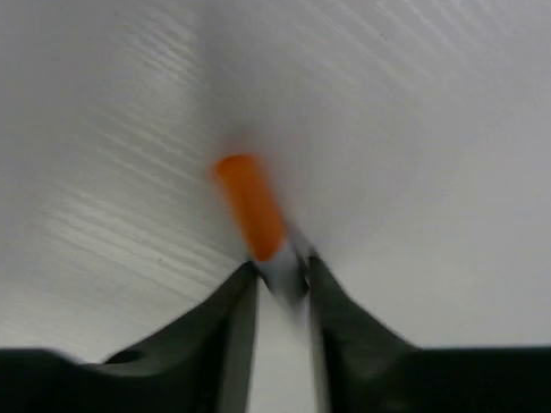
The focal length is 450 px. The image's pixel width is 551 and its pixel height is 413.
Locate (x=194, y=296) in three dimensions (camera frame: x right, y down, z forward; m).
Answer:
(-0.029, 0.033, 0.163)

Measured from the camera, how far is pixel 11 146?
12.3 cm

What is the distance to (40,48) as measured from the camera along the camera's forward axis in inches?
4.13

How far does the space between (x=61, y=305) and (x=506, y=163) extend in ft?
0.521

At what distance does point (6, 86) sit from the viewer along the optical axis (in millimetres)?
111

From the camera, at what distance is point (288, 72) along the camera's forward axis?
0.352 ft

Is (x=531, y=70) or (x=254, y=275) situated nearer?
(x=531, y=70)

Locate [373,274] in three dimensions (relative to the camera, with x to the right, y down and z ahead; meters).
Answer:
(0.034, 0.023, 0.154)

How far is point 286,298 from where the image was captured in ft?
0.521

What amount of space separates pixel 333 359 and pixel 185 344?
26 mm

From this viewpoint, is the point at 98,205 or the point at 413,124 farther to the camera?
the point at 98,205

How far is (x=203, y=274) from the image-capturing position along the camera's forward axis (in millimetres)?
155

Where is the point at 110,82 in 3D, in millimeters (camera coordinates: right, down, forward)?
(-40, -30, 110)

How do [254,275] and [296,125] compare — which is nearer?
[296,125]

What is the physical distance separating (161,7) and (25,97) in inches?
1.69

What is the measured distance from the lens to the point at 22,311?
0.171 meters

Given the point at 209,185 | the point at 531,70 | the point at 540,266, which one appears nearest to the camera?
the point at 531,70

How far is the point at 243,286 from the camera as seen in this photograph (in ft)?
0.414

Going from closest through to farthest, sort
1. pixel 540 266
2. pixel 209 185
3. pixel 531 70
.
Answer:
pixel 531 70 → pixel 209 185 → pixel 540 266

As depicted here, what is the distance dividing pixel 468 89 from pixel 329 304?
0.063m

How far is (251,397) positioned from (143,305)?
0.265ft

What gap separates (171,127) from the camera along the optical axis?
4.64 inches

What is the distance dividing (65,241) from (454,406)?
0.461ft
